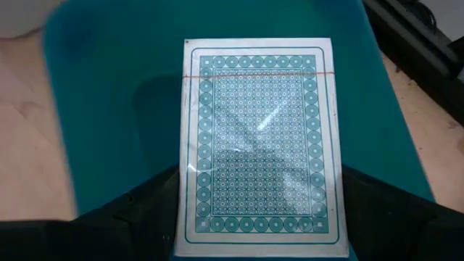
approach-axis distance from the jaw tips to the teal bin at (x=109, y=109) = 46 mm
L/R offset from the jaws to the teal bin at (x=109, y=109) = left: 88 mm
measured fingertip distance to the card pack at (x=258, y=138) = 21 mm
